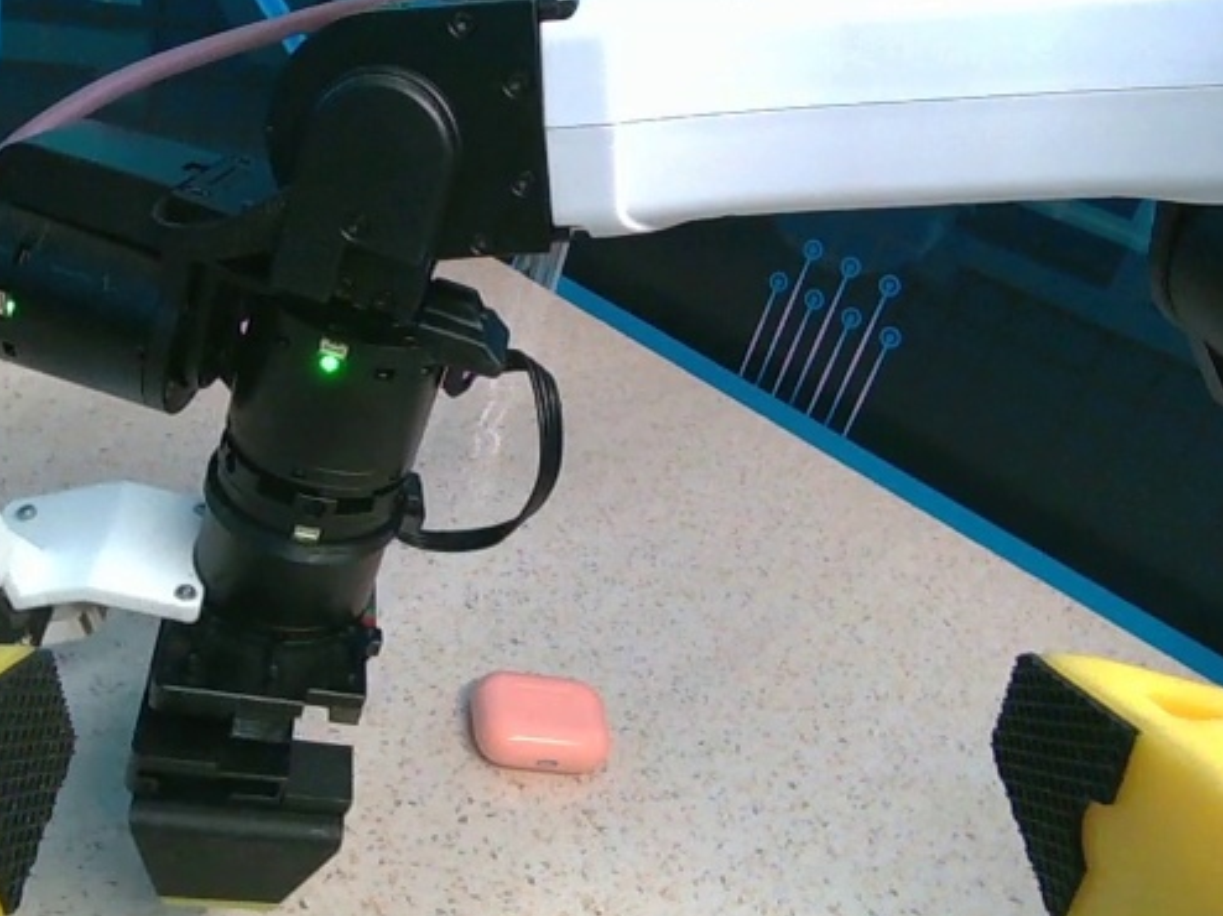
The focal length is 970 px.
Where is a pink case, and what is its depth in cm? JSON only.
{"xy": [535, 721], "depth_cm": 40.6}
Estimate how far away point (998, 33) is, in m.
0.21
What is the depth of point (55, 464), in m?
0.51
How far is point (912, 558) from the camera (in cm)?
65.7
